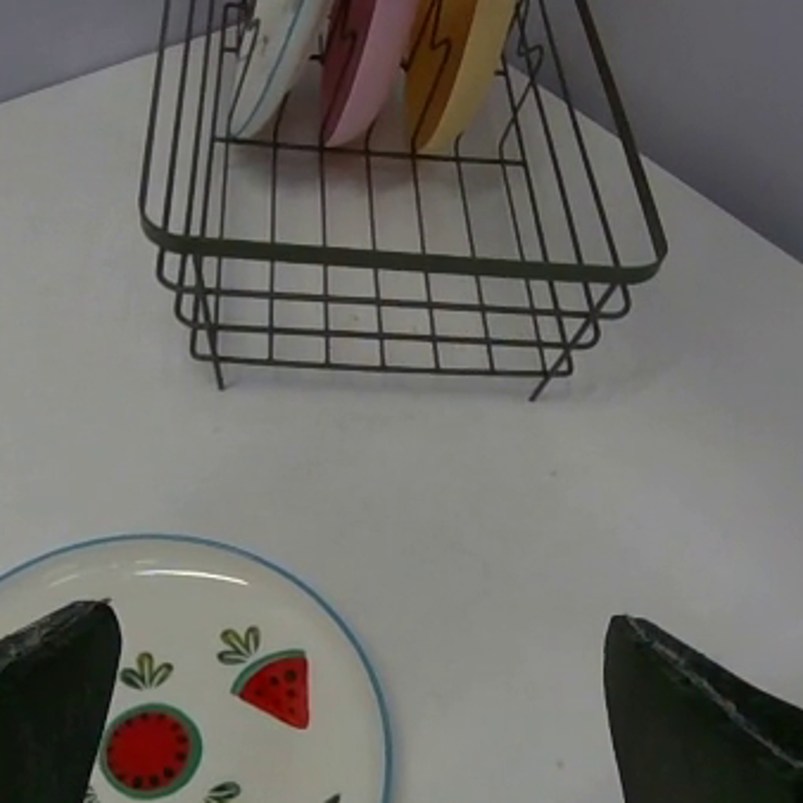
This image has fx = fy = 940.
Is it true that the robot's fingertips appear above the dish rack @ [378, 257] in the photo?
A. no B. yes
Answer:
A
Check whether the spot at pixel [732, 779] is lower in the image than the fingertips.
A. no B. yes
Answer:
B
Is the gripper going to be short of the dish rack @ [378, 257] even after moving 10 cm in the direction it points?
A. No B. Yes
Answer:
B
